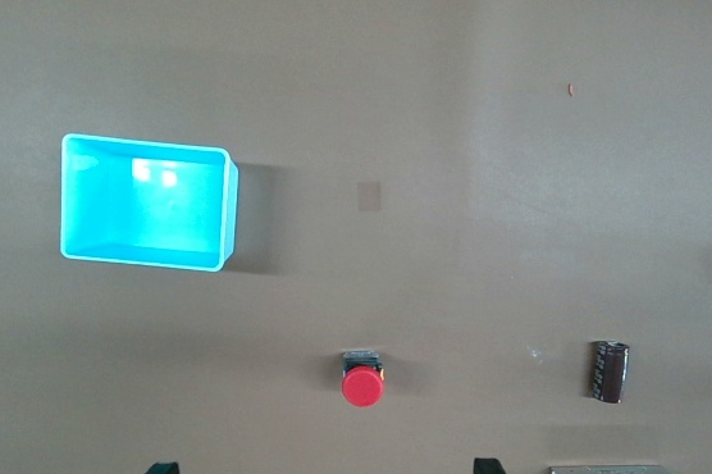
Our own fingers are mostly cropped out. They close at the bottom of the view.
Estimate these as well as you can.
Does aligning the hand with the blue bin at <142, 203> involve moving right? (Y/N)
N.
How far from the camera would you say the red cap at <364, 381> is in centimetres? Roughly is fine. Answer in a sentence.
The range from the camera to the red cap at <364, 381> is 46 centimeters.
Would the gripper have to move left or right to meet the red cap at <364, 381>? Answer in a sentence.
To grasp the red cap at <364, 381>, the jaws have to slide right.
Relative to the claw's center line in the wrist camera, how far up or down is the blue bin at <142, 203> in centimetres? Roughly is fine. Answer in a sentence.
The gripper's vertical error to the blue bin at <142, 203>, expressed in its own frame, is 12 centimeters up.
